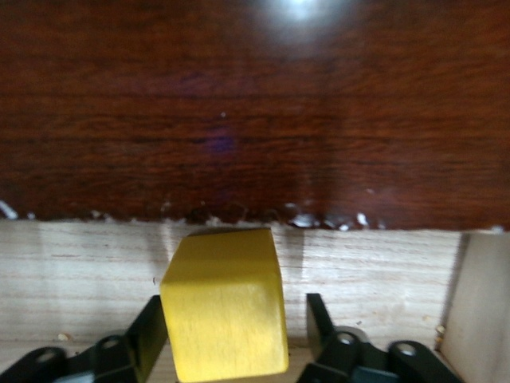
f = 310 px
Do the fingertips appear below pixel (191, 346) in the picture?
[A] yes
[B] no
[B] no
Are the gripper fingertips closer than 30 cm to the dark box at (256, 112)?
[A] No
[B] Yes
[B] Yes
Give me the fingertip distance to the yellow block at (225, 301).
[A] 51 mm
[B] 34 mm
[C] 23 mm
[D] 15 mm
[A] 51 mm
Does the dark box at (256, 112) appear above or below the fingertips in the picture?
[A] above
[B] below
[A] above
